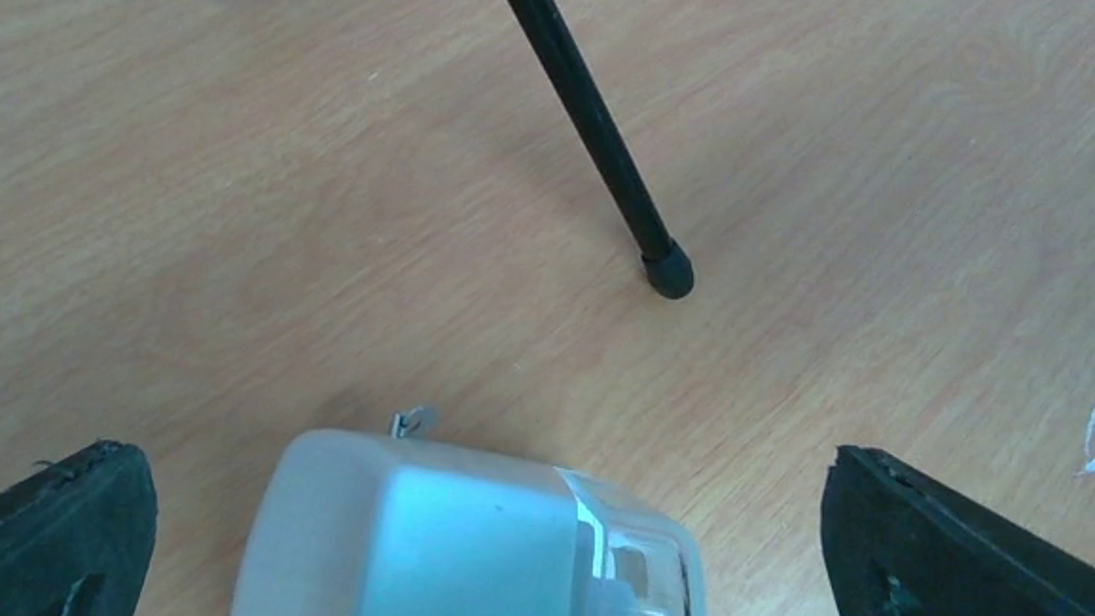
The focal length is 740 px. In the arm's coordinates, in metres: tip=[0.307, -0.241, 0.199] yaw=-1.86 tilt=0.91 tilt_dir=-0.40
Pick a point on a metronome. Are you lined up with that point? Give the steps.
Metronome: pixel (451, 573)
Where the gripper would land if lowered straight down: (487, 488)
Gap right in the picture ≈ -0.005 m
Gap up in the picture ≈ -0.011 m
Picture right, in the arm's axes = (cos(yaw), sin(yaw)) = (cos(-1.86), sin(-1.86)) = (-0.285, -0.958)
Picture up, in the arm's axes = (-sin(yaw), cos(yaw)) = (0.958, -0.285)
Move = gap right × picture right + gap up × picture up = -0.005 × (-0.285, -0.958) + (-0.011) × (0.958, -0.285) = (-0.009, 0.008) m
Target = tip + move = (0.307, -0.241) + (-0.009, 0.008) = (0.298, -0.233) m
Length of the move = √((-0.009)² + 0.008²) = 0.012 m
Lined up (within 0.02 m)? 0.012 < 0.02, so yes
